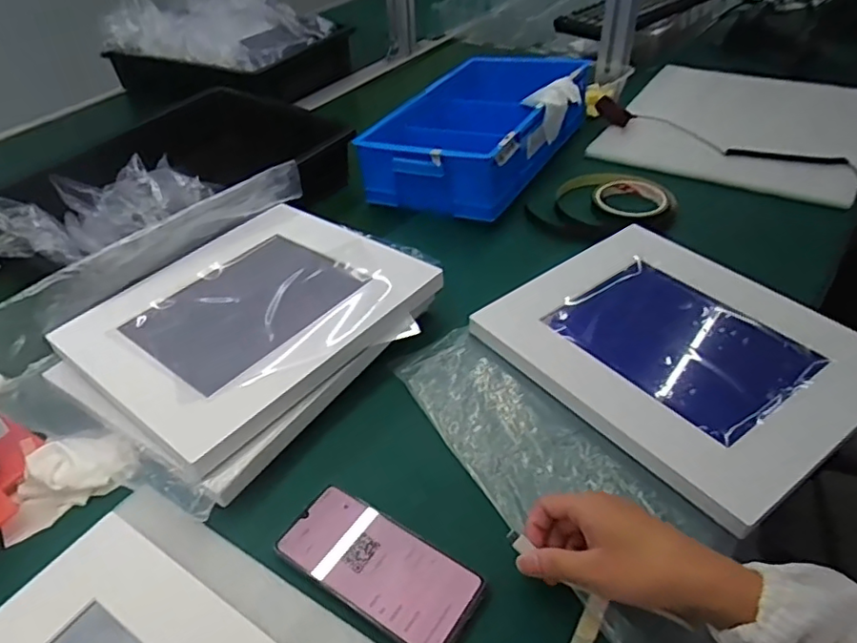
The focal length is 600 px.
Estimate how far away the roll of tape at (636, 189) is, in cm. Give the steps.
Edges: (592, 201), (674, 201)
Actual size ≈ 10.2 cm
Apparent size = 674 - 592 = 82 px
Distance = focal length × actual size / apparent size = 600 × 10.2 / 82 = 74.6 cm
